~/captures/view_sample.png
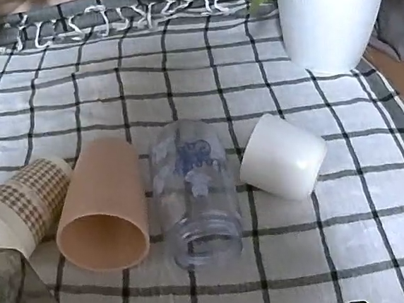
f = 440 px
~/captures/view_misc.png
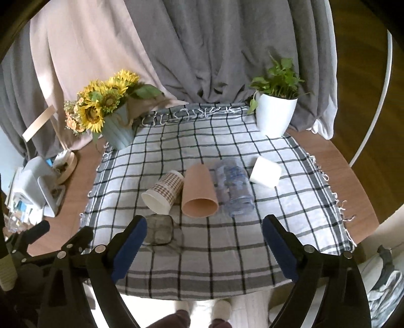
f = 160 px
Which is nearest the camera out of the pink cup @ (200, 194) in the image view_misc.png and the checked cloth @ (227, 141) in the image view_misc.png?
The pink cup

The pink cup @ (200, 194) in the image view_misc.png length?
4.6 inches

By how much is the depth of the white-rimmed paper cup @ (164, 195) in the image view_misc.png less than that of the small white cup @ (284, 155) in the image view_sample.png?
2.0 inches

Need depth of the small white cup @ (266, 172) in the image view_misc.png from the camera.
13.0 inches

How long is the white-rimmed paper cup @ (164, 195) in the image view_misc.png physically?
4.1 inches

